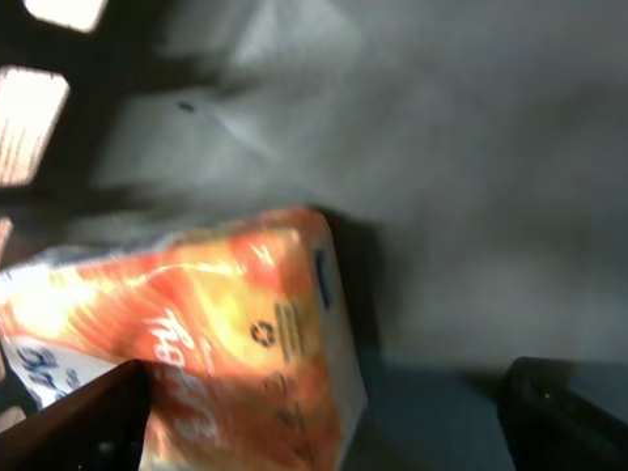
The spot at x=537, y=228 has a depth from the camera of 8.3 centimetres.
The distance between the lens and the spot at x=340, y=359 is 8.9 centimetres.
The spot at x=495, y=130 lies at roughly 8.0 centimetres from the camera.
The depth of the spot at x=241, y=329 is 7.9 centimetres.
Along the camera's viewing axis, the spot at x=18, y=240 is 9.6 centimetres out.
